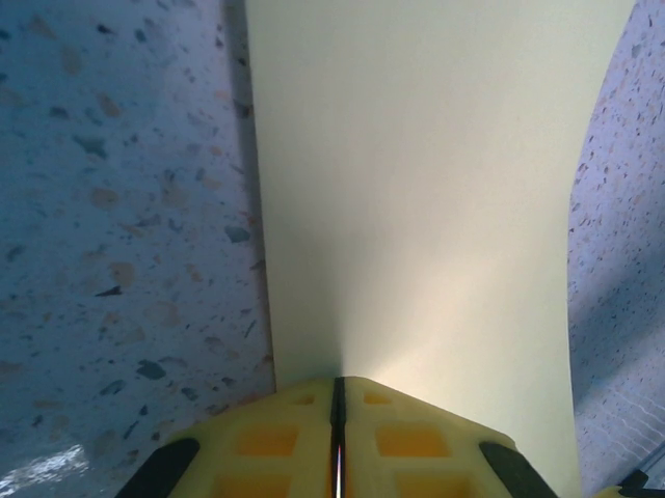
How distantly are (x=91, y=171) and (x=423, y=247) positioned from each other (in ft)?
0.209

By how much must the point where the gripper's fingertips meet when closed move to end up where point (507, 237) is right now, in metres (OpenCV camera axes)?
(0.044, -0.037, 0.011)

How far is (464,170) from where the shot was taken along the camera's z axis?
3.40 inches

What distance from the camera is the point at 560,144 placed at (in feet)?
0.333

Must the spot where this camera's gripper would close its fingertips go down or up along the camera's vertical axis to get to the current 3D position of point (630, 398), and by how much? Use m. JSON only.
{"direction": "down", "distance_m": 0.065}

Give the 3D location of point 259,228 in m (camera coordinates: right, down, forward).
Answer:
(-0.012, -0.003, 0.067)

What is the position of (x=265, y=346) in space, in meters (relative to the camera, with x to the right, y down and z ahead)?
(-0.013, 0.019, 0.077)

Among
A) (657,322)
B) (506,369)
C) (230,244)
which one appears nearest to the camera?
(230,244)

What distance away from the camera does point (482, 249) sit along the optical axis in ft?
0.329

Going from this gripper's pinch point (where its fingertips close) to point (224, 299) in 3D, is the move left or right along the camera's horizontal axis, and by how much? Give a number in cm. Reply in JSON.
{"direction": "left", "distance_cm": 1.9}

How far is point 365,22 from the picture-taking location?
0.062 m

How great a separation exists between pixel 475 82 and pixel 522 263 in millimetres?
56

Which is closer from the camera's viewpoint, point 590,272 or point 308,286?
point 308,286

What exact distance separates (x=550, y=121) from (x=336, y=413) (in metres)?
0.083

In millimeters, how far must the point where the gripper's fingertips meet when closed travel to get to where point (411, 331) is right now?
23

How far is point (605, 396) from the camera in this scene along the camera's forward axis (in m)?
0.226

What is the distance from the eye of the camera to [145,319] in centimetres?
6.2

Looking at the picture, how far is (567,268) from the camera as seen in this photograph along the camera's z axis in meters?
0.135

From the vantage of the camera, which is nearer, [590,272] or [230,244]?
[230,244]

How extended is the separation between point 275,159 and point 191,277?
2.3 centimetres

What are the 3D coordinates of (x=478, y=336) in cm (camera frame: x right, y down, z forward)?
(4.2, 2.5, 11.6)

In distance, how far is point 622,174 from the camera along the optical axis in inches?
5.11

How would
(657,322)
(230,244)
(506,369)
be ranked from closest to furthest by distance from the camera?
(230,244)
(506,369)
(657,322)

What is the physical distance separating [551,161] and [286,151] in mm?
74

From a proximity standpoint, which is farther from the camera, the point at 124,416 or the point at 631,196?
the point at 631,196

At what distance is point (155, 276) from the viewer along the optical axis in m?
0.060

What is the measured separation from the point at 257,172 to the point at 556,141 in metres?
0.079
